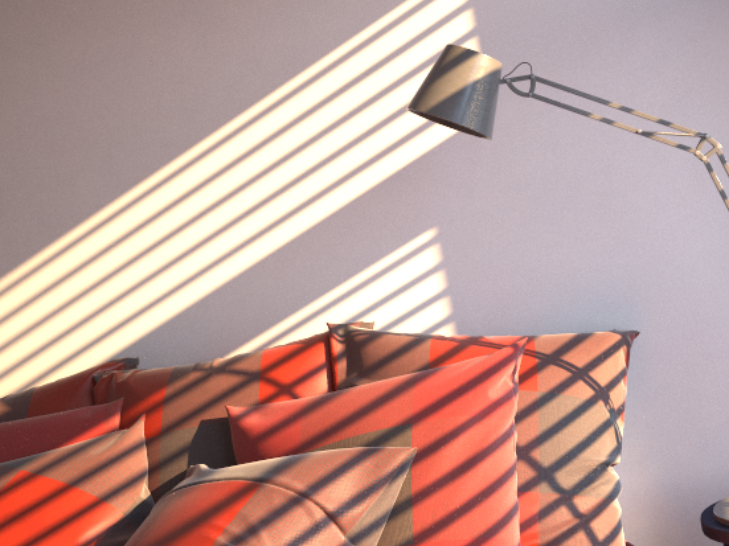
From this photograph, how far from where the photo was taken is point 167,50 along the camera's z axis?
323 centimetres

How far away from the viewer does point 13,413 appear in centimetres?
314

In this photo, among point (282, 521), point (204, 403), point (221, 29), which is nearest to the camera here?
point (282, 521)

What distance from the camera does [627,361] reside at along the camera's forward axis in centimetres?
288

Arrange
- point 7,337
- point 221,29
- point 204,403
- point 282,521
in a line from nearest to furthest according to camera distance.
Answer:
point 282,521 → point 204,403 → point 221,29 → point 7,337

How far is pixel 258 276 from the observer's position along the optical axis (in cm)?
323

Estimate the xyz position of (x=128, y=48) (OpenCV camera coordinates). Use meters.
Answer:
(-0.64, -0.61, 3.26)

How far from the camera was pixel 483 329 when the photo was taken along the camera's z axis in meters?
3.08

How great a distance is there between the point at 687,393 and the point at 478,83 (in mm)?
1052

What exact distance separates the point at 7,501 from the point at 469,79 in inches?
54.5

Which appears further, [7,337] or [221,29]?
[7,337]

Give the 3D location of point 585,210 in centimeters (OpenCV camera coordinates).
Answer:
(56, -16, 298)

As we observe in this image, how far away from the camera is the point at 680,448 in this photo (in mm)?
2971

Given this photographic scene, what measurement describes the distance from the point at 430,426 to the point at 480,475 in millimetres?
155

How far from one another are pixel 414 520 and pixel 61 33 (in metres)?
1.76

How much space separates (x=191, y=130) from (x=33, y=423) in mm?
887

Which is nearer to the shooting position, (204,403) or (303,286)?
(204,403)

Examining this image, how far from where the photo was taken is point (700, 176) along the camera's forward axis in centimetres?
290

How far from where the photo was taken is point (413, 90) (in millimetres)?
3065

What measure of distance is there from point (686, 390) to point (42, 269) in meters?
1.82

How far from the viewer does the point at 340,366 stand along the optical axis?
2918 mm

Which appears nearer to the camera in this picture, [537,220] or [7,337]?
[537,220]

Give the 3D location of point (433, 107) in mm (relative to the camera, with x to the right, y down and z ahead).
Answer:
(143, -340, 2433)
